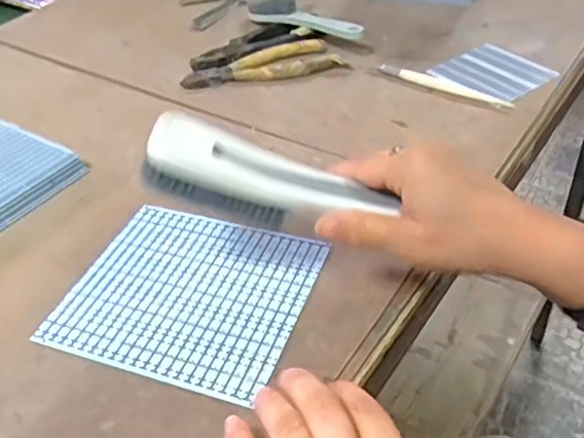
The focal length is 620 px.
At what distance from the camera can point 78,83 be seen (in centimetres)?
65.3

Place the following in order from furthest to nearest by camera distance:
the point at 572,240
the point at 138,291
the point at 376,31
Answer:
1. the point at 376,31
2. the point at 138,291
3. the point at 572,240

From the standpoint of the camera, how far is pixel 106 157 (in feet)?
1.775

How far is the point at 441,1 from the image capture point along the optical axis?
75.9cm

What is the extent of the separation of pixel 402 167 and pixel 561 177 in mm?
1443

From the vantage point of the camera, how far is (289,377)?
0.310 meters

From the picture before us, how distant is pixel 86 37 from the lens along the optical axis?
0.736 meters

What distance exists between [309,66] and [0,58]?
35.6 centimetres

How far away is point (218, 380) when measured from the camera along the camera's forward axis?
355 millimetres

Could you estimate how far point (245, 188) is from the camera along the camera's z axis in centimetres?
35.1

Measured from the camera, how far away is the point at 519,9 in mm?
719

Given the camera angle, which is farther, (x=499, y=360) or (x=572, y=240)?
(x=499, y=360)

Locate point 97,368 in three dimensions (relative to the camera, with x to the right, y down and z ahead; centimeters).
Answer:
(-11.6, 8.9, 36.8)

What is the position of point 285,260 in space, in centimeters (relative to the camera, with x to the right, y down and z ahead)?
(-0.5, 2.9, 42.6)

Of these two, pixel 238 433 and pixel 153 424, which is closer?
pixel 238 433

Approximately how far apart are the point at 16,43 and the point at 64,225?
0.360m

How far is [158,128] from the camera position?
1.162ft

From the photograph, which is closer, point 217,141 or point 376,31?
point 217,141

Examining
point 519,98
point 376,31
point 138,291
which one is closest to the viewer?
point 138,291

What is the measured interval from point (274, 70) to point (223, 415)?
385 mm

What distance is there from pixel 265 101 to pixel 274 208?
0.263m

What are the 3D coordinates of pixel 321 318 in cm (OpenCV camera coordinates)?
(1.8, 6.2, 38.7)

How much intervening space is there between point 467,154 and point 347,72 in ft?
0.585
